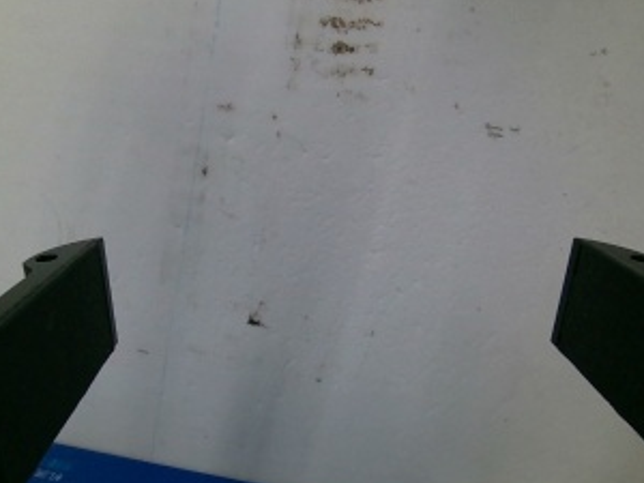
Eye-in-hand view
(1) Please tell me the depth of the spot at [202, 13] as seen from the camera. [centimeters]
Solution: Maybe 21.2 cm.
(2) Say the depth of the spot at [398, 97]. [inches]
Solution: Its depth is about 8.5 in.
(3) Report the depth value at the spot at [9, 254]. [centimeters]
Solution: It's 21.6 cm away.
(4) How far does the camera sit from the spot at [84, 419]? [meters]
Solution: 0.221 m, roughly.
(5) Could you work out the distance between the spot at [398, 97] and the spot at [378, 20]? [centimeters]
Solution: 3.6 cm
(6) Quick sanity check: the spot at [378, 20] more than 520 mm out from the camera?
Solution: no
